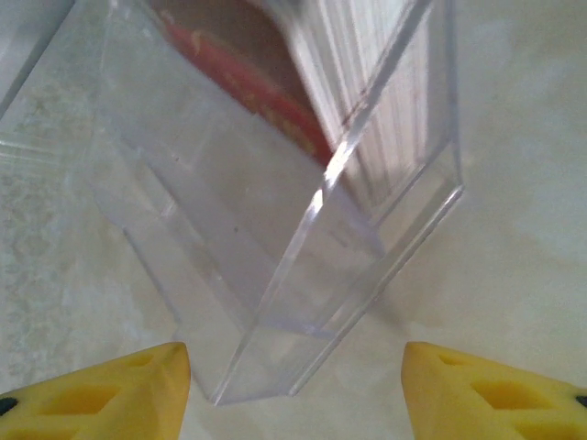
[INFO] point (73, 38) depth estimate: 272 millimeters.
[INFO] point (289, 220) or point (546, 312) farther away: Point (289, 220).
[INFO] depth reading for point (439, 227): 103 millimeters.
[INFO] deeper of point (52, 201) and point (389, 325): Point (52, 201).
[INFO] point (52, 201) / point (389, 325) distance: 280 millimeters.
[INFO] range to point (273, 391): 136 millimeters.
